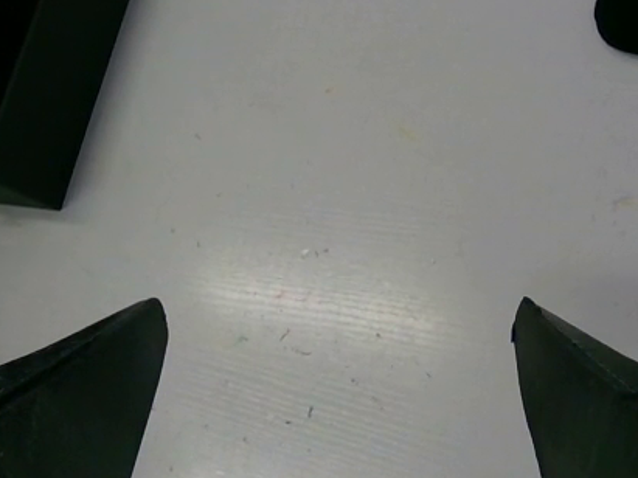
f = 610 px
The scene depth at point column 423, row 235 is 15.1 inches.
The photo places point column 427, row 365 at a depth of 14.1 inches.
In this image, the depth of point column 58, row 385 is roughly 4.0 inches.
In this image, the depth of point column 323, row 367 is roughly 15.1 inches.
